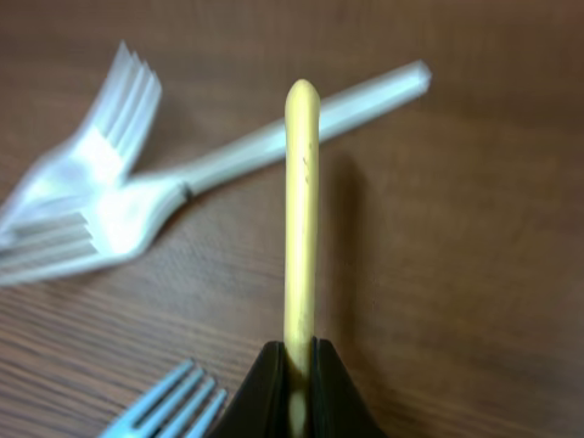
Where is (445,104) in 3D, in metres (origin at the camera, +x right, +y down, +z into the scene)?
(0.060, -0.045, 0.152)

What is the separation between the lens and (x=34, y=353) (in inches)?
5.41

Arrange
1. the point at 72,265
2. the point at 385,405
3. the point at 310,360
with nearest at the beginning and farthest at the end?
the point at 310,360 < the point at 385,405 < the point at 72,265

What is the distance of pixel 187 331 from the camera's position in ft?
0.441

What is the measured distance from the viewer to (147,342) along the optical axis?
5.30 inches

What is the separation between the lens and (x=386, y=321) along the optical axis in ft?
0.426

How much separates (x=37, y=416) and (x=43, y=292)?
4.1cm

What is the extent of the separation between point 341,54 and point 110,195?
0.107 meters

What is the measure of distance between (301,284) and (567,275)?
0.097 metres

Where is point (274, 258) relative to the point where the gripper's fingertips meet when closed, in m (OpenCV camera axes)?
(-0.008, -0.020, 0.044)

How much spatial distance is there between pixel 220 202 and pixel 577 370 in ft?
0.429

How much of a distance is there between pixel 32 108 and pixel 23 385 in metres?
0.111

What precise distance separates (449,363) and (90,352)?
0.393 feet

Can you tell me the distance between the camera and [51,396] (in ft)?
0.435

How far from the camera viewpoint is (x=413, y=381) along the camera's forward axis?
0.406ft

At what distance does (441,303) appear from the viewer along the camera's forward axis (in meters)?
0.130

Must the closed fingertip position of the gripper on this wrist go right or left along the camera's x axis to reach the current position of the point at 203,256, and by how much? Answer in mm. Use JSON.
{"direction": "left", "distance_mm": 33}

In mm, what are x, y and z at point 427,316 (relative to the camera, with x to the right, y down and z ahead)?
(45, 32, 129)

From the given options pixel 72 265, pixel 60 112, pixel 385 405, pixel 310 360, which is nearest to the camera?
pixel 310 360

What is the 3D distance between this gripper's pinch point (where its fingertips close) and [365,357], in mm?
40

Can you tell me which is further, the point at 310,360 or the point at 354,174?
the point at 354,174

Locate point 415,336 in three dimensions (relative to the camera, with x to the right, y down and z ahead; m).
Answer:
(0.040, 0.038, 0.128)

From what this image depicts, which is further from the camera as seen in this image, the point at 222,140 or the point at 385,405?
the point at 222,140

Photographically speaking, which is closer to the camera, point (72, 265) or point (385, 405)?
point (385, 405)

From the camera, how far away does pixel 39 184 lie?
14.8 cm

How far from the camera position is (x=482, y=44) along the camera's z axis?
15.9 cm

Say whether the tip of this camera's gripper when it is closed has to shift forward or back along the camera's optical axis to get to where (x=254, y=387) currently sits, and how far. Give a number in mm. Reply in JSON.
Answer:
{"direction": "back", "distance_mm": 26}
